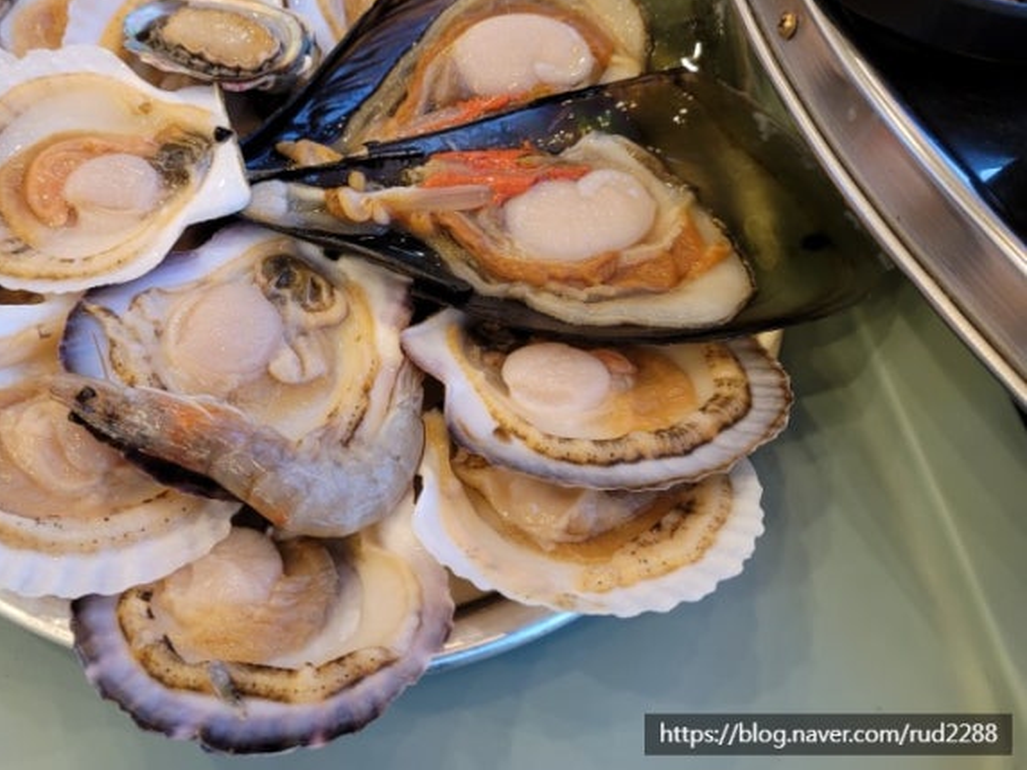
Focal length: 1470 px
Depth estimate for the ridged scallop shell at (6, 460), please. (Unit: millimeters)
408 millimeters
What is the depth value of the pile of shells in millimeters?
441 millimeters
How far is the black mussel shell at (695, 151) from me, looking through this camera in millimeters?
467 millimeters
